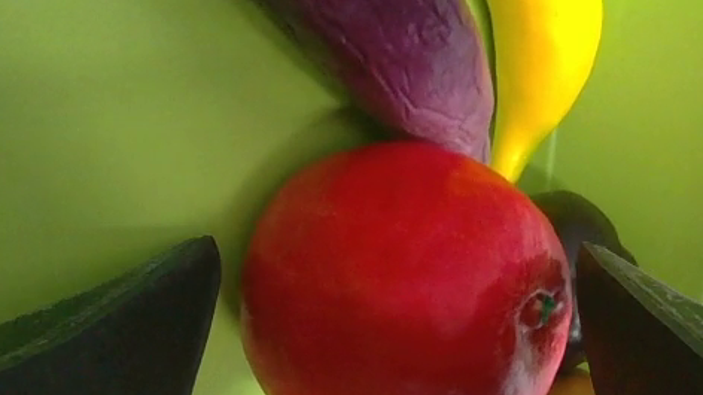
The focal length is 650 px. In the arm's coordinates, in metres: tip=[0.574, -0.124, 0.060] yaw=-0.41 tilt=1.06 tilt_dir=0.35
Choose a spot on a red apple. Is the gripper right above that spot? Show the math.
Red apple: pixel (407, 288)
Going straight down, the gripper lands at: (394, 255)
Error right in the picture ≈ -0.013 m, ignoring height (the point only appears right of the landing spot because of the viewpoint)
Error up in the picture ≈ 0.000 m
Picture right, in the arm's axes = (cos(yaw), sin(yaw)) = (cos(-0.41), sin(-0.41)) = (0.917, -0.399)
Picture up, in the arm's axes = (-sin(yaw), cos(yaw)) = (0.399, 0.917)
Move = error right · picture right + error up · picture up = -0.013 · (0.917, -0.399) + 0.000 · (0.399, 0.917) = (-0.012, 0.005) m
Target = tip + move = (0.574, -0.124) + (-0.012, 0.005) = (0.562, -0.119) m
Length of the move = √((-0.012)² + 0.005²) = 0.013 m
Lined up (within 0.02 m)? 0.013 < 0.02, so yes
